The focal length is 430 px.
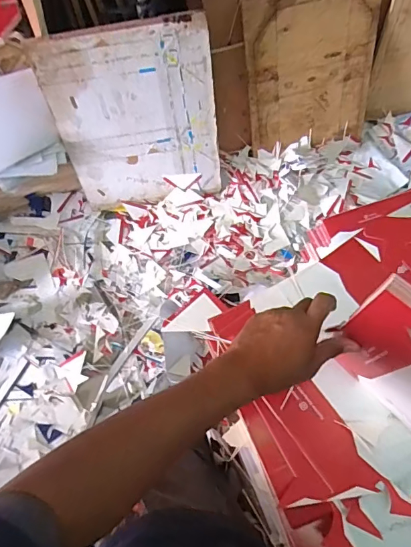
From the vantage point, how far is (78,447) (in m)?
0.353

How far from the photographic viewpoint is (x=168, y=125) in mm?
1312

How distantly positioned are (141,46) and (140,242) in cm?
62.3

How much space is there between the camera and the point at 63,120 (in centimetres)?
125.6

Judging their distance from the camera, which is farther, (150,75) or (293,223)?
(293,223)

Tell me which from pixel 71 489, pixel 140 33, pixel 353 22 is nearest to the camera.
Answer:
pixel 71 489

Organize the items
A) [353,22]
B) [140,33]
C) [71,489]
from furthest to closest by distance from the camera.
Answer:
1. [353,22]
2. [140,33]
3. [71,489]

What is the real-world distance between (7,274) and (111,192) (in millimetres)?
454

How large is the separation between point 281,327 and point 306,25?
44.30 inches

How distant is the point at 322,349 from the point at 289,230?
1.051 m

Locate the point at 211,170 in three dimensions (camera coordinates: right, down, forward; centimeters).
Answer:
(2.2, -35.1, 145.1)

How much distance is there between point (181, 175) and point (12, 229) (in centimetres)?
63.2

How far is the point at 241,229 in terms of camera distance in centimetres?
147.9

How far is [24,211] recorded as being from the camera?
1.522 meters

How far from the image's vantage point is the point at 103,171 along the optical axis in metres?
1.417

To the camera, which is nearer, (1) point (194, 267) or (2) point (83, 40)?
(2) point (83, 40)

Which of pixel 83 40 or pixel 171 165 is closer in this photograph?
pixel 83 40

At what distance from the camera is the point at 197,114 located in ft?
4.243

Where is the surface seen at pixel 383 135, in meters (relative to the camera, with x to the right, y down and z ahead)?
(0.670, -0.521, 1.613)

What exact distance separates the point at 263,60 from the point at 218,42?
0.470ft

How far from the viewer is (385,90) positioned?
5.000 feet

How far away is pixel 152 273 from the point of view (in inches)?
57.61

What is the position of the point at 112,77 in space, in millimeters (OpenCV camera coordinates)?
(-257, -538, 1176)
